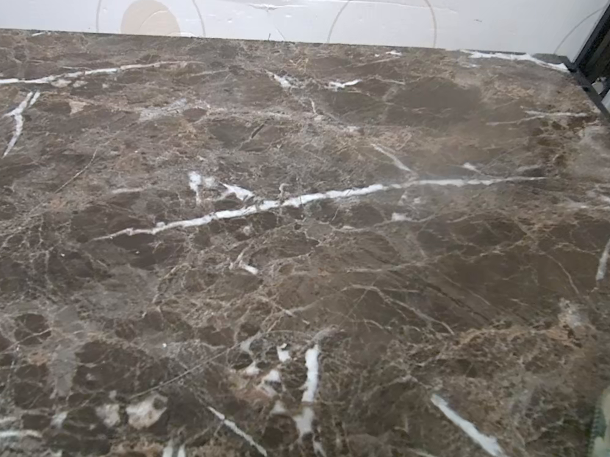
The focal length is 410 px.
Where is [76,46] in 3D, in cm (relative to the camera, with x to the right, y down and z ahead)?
(-19.6, -14.4, 34.3)

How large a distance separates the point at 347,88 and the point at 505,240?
0.533ft

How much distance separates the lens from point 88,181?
242mm

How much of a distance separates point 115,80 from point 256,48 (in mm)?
122

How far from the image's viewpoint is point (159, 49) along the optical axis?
0.351 m

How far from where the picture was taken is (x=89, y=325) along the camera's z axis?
182 mm

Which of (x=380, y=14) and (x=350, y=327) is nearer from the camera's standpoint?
(x=350, y=327)

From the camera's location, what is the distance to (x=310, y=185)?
0.857ft

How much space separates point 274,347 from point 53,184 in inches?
6.57

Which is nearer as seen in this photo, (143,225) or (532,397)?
(532,397)

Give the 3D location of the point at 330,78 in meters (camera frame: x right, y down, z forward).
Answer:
(0.019, -0.111, 0.344)

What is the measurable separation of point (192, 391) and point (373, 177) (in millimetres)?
168

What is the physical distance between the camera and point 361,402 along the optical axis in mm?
176

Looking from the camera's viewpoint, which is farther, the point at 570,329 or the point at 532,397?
the point at 570,329

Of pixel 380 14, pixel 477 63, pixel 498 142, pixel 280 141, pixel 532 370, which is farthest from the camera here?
pixel 380 14

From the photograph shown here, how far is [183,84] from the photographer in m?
0.320

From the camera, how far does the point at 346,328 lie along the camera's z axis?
0.652ft

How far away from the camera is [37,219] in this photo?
0.219 metres

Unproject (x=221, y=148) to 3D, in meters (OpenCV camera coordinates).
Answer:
(-0.057, -0.049, 0.275)

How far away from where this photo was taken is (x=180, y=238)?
223mm

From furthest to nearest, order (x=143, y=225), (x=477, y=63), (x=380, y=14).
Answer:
(x=380, y=14) → (x=477, y=63) → (x=143, y=225)

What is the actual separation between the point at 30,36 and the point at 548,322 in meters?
0.431

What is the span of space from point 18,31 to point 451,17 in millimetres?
391
